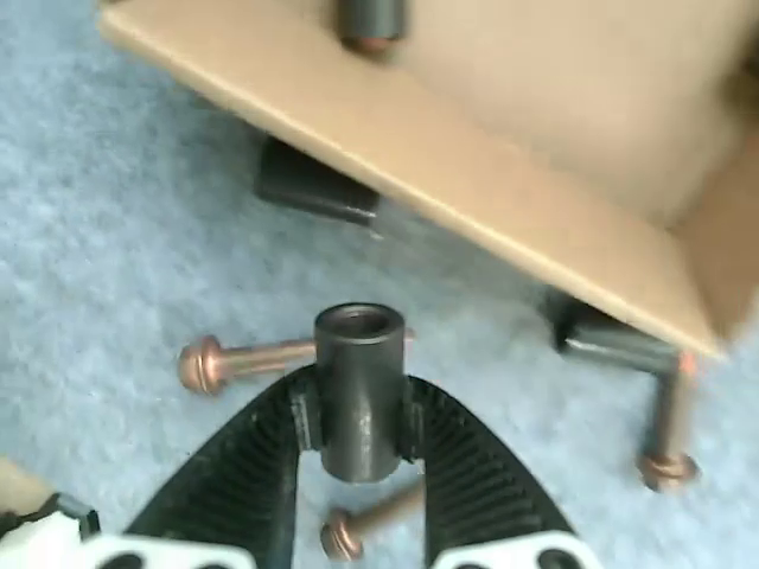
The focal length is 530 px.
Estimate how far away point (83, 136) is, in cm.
15.6
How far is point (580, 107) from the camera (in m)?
0.15
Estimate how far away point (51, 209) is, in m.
0.17
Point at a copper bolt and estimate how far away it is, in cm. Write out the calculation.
Position in the image: (344, 532)
Endpoints: (321, 543), (413, 510)
Size in the image = sqrt((413 - 321)**2 + (543 - 510)**2) = 98 px
Real size ~ 3.9 cm
Depth = focal length * real size / size in the image = 530 * 3.9 / 98 = 21.1 cm
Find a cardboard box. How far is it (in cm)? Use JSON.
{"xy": [573, 135], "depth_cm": 15.0}
